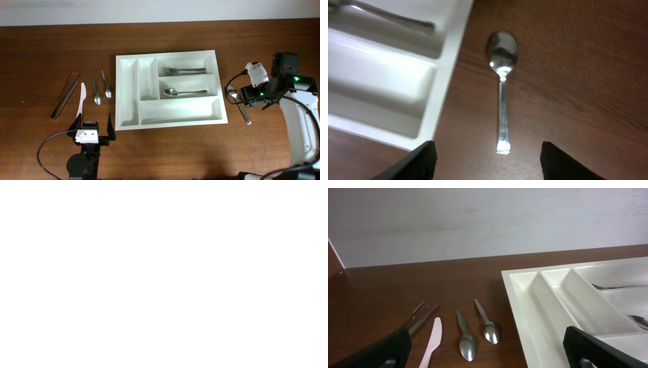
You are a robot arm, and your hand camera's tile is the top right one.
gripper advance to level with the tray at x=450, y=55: 4.7 inches.
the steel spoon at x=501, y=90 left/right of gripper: Right.
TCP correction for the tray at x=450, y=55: Left: 1.7 inches; up: 1.1 inches.
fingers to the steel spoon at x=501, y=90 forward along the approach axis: 6.0 inches.
